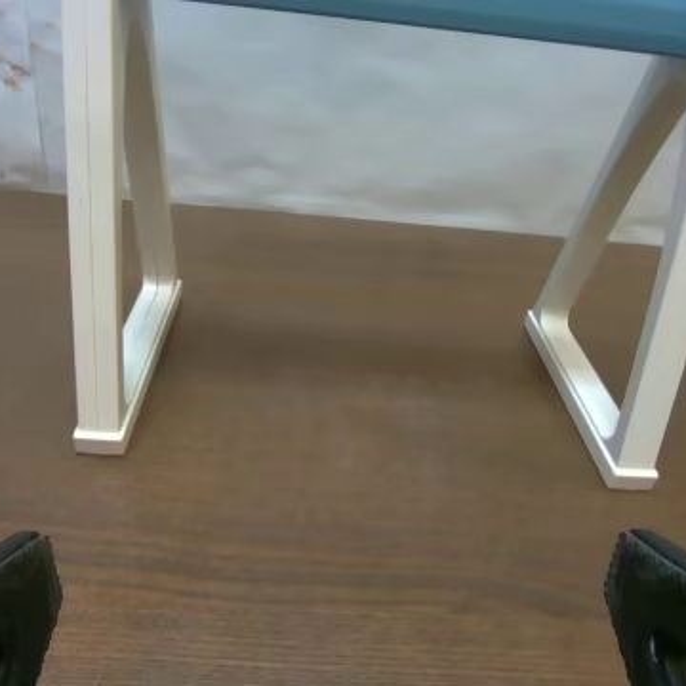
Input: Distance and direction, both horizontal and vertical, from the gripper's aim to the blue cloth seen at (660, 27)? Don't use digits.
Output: Right by thirteen centimetres, up by seven centimetres.
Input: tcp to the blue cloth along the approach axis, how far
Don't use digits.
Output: Twenty-two centimetres.
